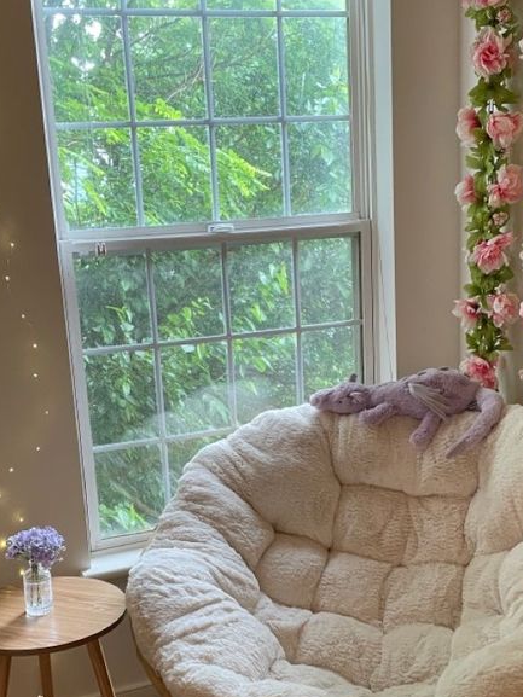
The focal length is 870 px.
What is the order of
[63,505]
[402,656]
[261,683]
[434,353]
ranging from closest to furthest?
[261,683] < [402,656] < [63,505] < [434,353]

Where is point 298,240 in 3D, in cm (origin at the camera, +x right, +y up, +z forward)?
(11, 32, 265)

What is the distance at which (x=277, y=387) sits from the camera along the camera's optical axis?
2.69 meters

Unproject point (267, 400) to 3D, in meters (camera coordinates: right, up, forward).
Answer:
(0.02, -0.16, 2.68)

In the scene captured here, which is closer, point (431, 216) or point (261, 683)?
point (261, 683)

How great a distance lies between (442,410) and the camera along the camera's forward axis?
2297 millimetres

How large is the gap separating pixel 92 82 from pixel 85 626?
1.41 metres

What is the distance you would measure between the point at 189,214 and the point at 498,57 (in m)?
0.92

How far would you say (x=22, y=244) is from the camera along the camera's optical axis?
220 centimetres

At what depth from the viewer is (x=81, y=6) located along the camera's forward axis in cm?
231

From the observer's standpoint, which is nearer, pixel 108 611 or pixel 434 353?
pixel 108 611

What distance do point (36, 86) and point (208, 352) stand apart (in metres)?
0.87

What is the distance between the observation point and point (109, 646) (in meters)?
2.37

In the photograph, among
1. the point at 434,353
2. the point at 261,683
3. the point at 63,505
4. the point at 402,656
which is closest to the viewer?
the point at 261,683

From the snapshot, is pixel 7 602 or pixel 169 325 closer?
pixel 7 602

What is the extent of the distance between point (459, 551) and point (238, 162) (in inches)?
48.9

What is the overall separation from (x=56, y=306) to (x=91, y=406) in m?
0.33

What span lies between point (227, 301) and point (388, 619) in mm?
1020

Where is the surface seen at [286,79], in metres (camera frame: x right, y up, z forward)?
(0.07, 0.77, 2.58)

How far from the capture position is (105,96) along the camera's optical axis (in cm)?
237

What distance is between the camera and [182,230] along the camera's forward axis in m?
2.50

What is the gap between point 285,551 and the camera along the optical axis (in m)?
2.20

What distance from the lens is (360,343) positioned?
2781mm
